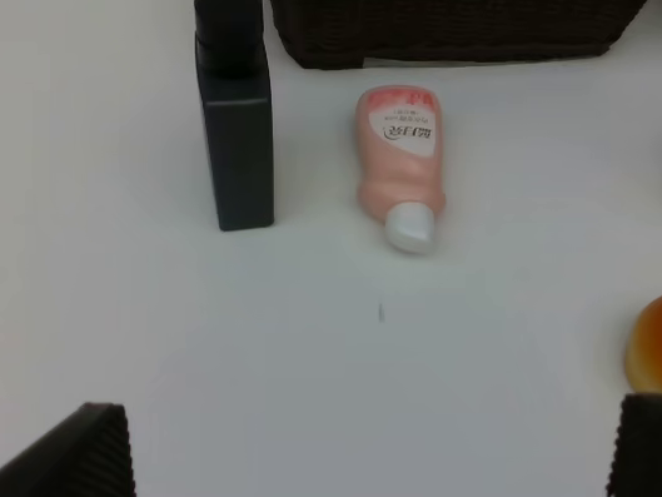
Operator: Which side of the pump bottle located at (235, 120) is the inner side, facing the pink tube located at (401, 164), in the image, right or left?
(A) right
(B) left
Robot: A
Operator: Should a gripper that must stay clear of the pump bottle located at (235, 120) avoid moving left from the pink tube located at (401, 164), as seen by the camera?
(A) yes
(B) no
Robot: A
